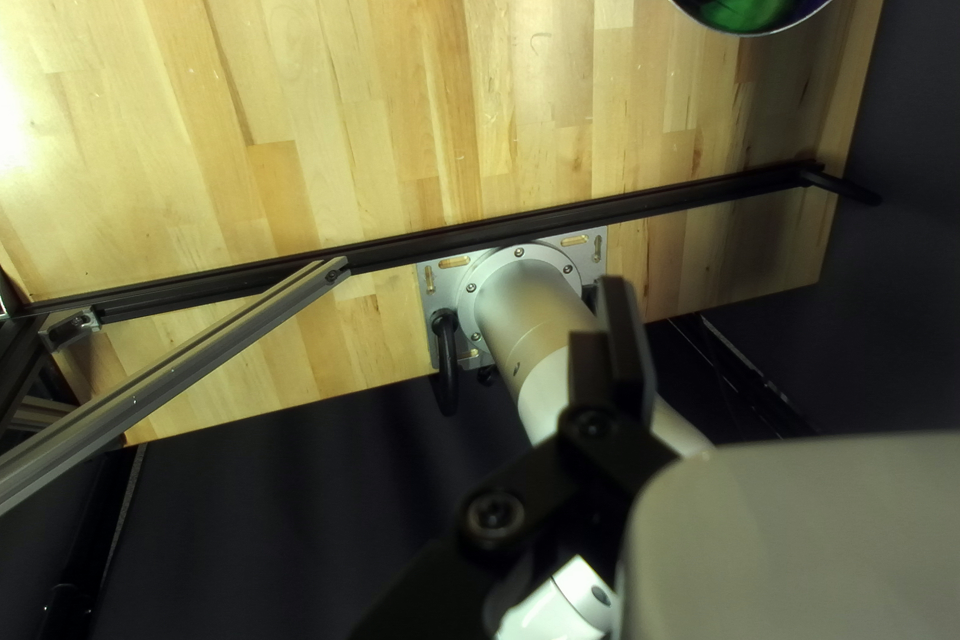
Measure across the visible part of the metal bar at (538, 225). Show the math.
True size ~ 64.7 cm
Endpoints: (93, 308), (804, 177)
Apparent size = sqrt((804 - 93)**2 + (308 - 177)**2) = 723 px
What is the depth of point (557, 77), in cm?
52.3
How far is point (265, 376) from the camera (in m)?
0.57
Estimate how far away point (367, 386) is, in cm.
61.9
